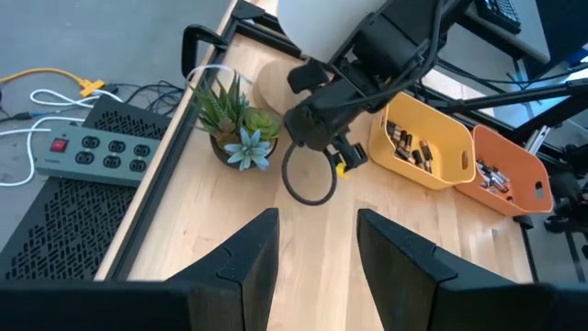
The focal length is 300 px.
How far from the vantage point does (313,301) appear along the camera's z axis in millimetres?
431

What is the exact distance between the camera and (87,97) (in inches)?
51.21

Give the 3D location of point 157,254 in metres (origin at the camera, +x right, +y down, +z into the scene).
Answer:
(-0.180, 0.110, 0.384)

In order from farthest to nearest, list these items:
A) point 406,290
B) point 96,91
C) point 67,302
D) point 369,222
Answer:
point 96,91, point 369,222, point 406,290, point 67,302

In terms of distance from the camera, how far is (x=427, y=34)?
31.0 cm

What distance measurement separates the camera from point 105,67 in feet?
4.595

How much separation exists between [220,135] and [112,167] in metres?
0.378

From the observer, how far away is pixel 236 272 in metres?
0.060

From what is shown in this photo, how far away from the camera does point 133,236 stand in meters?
0.372

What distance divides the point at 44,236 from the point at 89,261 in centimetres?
9.6

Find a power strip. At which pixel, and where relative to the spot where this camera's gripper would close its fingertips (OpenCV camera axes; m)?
(96,148), offset (-0.439, -0.063, 0.525)

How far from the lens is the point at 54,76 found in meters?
1.295

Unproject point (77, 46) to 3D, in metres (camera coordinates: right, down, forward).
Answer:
(-1.038, -0.581, 1.396)

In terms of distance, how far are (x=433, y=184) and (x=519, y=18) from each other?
820 millimetres

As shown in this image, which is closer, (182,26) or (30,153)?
(30,153)

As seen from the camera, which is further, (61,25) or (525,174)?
(61,25)

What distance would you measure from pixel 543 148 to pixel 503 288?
1018 mm

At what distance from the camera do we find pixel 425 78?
0.778 meters
